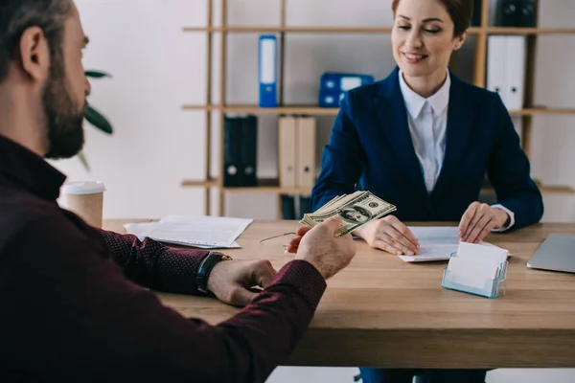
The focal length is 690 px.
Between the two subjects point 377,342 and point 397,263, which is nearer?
point 377,342

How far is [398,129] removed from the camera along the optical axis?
2.04 m

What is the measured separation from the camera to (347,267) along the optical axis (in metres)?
1.43

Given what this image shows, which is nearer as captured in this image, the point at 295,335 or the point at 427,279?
the point at 295,335

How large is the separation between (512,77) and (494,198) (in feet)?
2.04

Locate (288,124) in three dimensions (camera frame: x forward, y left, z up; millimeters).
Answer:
(3498, -7, 336)

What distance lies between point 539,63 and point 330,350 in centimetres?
313

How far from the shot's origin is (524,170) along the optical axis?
2057mm

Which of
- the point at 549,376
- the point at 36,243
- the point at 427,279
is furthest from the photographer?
the point at 549,376

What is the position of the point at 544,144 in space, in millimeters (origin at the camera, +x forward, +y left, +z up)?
(3838, -1425, 263)

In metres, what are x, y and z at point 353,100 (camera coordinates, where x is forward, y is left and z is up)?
(2.10, -0.20, 0.28)

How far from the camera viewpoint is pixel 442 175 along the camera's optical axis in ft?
6.64

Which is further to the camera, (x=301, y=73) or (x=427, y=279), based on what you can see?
(x=301, y=73)

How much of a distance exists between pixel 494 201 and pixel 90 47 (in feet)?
7.59

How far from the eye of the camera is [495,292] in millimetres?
1247

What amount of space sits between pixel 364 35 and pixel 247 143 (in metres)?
0.93

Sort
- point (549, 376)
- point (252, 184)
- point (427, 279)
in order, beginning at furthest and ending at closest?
point (252, 184) > point (549, 376) > point (427, 279)

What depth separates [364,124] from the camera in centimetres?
206

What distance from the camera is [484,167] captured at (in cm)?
208

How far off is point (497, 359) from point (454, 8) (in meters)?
1.27

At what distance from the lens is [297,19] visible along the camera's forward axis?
3775 millimetres

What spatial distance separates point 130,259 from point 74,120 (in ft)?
1.48

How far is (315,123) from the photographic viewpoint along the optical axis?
3727 mm
